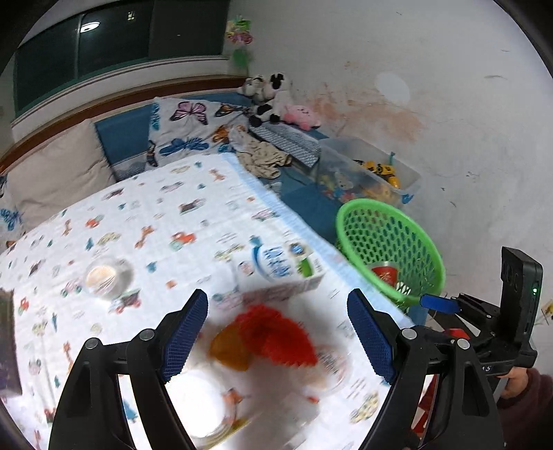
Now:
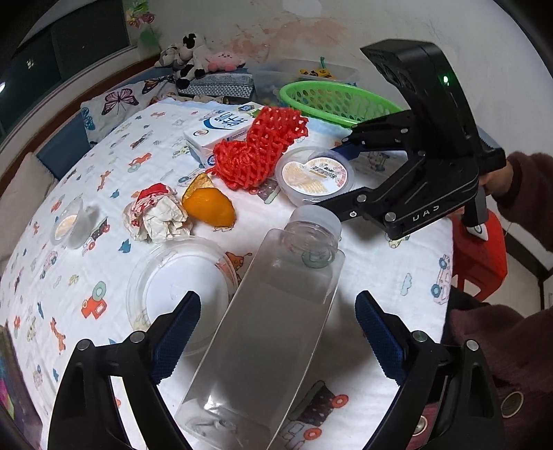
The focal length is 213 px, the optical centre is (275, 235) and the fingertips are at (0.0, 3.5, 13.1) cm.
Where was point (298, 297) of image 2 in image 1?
[269, 447]
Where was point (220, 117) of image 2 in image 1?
[270, 252]
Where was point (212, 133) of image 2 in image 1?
[255, 278]
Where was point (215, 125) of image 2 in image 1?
[261, 263]
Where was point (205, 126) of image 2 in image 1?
[253, 257]
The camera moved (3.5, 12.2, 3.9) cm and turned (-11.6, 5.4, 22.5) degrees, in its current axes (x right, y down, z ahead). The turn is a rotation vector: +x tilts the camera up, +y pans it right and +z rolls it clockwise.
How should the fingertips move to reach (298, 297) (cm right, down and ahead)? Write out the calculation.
Match in image 1: (269, 447)
Lens distortion: too large to triangulate
Estimated depth ≈ 12.1 cm
Right of the camera = (x − centre x) × depth / focal length = (298 − 275) × 12.1 / 213 = 1.3 cm
Down from the camera = (y − centre y) × depth / focal length = (297 − 235) × 12.1 / 213 = 3.5 cm
Offset = (right, down, depth) − fingertips = (1.3, 3.5, 12.1) − (0.0, 3.5, 13.1) = (1.3, 0.0, -1.0) cm
Between the fingers? yes
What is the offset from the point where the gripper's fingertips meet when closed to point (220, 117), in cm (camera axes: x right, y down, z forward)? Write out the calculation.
Match in image 1: (270, 252)
Lens distortion: too large to triangulate
Estimated depth ≈ 23.2 cm
Right of the camera ≈ -6.9 cm
Down from the camera ≈ -14.7 cm
Offset = (right, down, depth) − fingertips = (-6.9, -14.7, 23.2) − (0.0, 3.5, 13.1) = (-6.9, -18.2, 10.1) cm
Between the fingers? no
